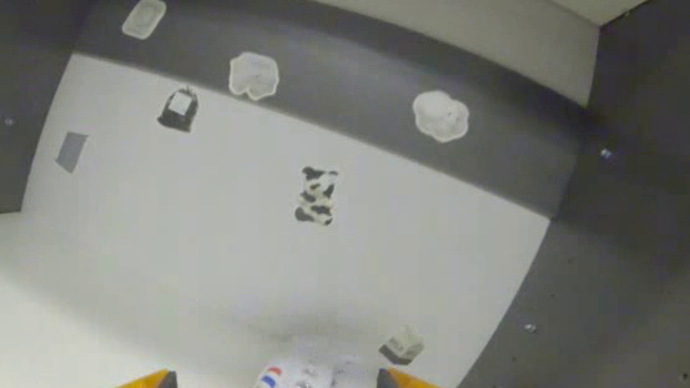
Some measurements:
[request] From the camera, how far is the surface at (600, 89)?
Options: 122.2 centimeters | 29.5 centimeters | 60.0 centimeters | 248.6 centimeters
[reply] 29.5 centimeters
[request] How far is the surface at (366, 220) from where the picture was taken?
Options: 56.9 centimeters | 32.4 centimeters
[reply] 32.4 centimeters
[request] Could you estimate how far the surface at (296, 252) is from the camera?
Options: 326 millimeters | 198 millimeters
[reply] 326 millimeters
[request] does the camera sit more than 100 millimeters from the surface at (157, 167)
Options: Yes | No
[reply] Yes
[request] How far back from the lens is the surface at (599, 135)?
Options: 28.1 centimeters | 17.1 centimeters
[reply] 28.1 centimeters
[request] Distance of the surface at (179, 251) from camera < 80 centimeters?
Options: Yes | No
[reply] Yes
